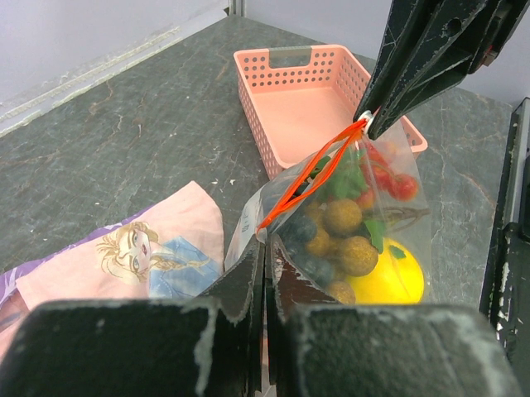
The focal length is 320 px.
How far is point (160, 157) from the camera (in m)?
0.492
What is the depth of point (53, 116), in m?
0.536
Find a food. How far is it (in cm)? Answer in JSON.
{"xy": [358, 254], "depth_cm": 21.5}
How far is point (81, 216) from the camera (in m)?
0.414
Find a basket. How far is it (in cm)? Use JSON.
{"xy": [301, 93], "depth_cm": 62.5}
